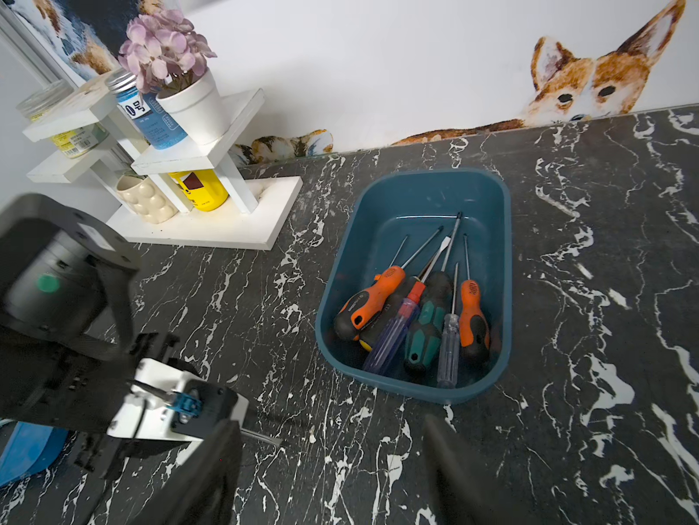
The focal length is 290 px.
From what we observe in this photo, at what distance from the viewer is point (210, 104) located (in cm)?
33.5

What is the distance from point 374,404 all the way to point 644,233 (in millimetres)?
322

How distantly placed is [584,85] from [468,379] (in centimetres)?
43.8

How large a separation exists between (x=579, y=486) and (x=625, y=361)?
10.5 cm

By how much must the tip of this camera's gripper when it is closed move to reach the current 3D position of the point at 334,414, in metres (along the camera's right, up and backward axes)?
(-0.011, -0.091, -0.199)

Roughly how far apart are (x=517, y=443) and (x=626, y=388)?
0.317 ft

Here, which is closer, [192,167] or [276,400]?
[276,400]

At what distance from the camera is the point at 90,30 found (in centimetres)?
53.8

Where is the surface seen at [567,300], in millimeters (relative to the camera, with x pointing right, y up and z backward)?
(213, -35, -301)

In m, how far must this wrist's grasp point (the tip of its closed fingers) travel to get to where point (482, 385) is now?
0.16

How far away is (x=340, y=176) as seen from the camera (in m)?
0.52

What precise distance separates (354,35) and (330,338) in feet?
1.42

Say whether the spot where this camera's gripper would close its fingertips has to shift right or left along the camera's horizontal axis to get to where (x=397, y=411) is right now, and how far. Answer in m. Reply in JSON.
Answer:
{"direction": "right", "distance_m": 0.050}

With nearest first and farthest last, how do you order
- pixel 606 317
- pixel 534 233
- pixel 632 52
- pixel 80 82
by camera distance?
pixel 606 317 → pixel 534 233 → pixel 632 52 → pixel 80 82

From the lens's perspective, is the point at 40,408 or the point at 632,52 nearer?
the point at 40,408

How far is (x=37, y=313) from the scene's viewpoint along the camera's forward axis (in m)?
0.13

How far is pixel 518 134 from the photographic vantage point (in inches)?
18.12

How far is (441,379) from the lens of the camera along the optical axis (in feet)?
0.87

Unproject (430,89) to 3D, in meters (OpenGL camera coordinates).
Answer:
(0.130, 0.263, -0.491)

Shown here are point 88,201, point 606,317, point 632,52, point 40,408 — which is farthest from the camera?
point 88,201

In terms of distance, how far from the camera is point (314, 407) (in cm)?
30.3

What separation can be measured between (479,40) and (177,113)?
41.6 cm

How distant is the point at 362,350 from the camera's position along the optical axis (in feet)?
1.02

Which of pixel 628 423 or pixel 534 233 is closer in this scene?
pixel 628 423

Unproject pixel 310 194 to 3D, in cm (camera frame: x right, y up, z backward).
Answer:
(-7.1, 11.2, -51.8)

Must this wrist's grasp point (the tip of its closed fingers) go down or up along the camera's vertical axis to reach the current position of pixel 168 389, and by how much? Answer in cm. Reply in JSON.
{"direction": "down", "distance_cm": 3.3}

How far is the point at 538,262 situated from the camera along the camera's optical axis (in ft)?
1.09
